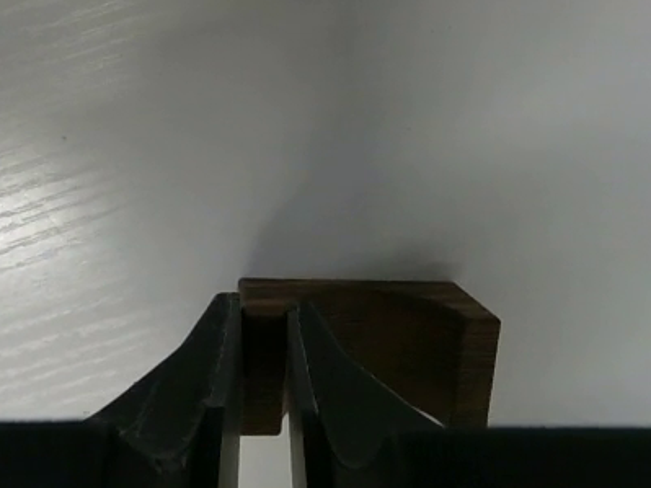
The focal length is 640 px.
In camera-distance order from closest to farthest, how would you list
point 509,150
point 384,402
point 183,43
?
1. point 384,402
2. point 183,43
3. point 509,150

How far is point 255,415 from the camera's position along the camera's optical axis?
150mm

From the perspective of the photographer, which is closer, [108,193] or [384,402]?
[384,402]

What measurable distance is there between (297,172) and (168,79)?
0.038m

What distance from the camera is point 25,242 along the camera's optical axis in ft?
0.502

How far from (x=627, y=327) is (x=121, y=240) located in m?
0.142

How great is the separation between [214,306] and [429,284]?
0.060 metres

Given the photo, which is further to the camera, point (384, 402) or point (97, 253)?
point (97, 253)

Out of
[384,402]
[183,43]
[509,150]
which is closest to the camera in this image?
[384,402]

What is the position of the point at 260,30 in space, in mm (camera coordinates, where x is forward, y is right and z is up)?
(149, -15, 50)

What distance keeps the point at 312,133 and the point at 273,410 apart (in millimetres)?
67

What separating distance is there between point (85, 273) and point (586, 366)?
14.2cm

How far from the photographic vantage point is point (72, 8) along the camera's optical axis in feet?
0.461

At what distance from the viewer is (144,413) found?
0.271ft

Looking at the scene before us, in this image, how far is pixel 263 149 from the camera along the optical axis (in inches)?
6.19

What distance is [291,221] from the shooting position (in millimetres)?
163

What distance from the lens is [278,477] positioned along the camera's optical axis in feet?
0.601

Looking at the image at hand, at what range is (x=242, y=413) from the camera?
0.139 m

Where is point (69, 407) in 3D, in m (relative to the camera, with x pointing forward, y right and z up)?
(0.167, -0.068, -0.044)

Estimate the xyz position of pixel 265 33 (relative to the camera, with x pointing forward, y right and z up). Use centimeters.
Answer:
(15.0, -1.4, 5.0)

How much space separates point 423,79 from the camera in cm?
15.9
